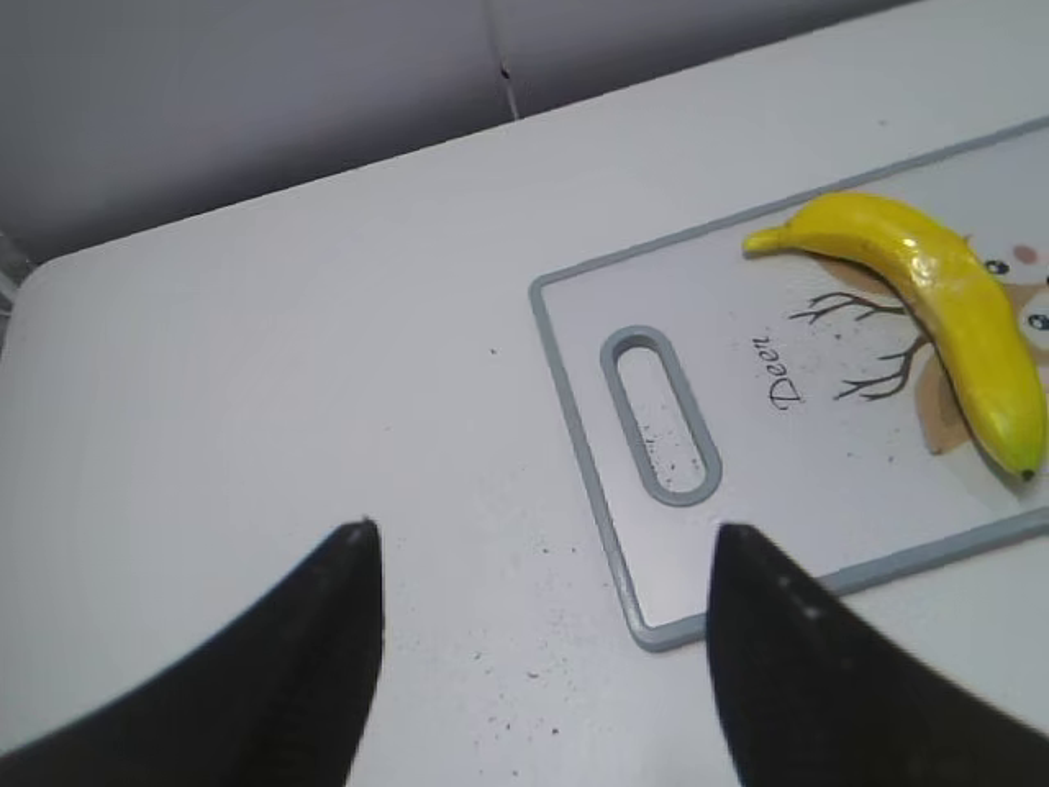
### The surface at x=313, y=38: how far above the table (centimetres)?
7.8 centimeters

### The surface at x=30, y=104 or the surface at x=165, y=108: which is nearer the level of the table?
the surface at x=165, y=108

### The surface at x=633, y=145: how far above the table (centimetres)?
0.0 centimeters

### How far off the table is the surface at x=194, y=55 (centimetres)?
9.2 centimeters

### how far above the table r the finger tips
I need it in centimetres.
26.0 centimeters

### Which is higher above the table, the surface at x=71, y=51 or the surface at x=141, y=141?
the surface at x=71, y=51

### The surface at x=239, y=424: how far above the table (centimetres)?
0.0 centimeters

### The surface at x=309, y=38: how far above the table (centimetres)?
7.9 centimeters

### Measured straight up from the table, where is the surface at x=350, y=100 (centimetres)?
2.8 centimeters

